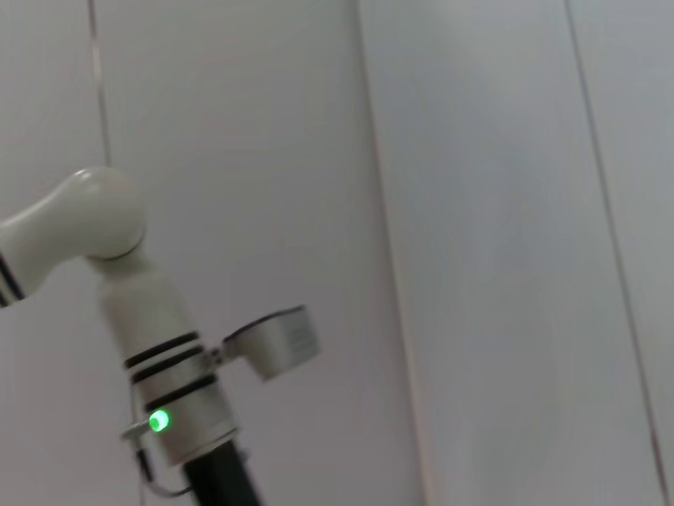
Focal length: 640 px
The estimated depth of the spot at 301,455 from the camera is 92 cm.
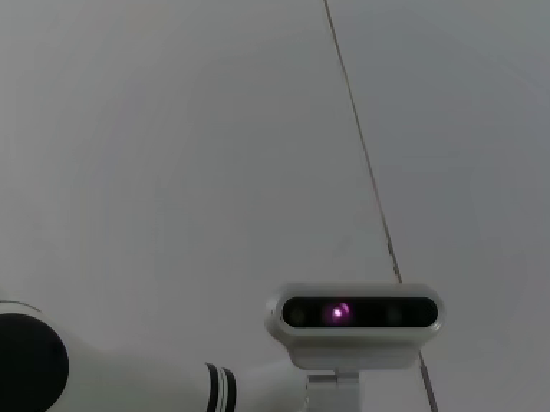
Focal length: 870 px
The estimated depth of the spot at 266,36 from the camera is 84 cm.
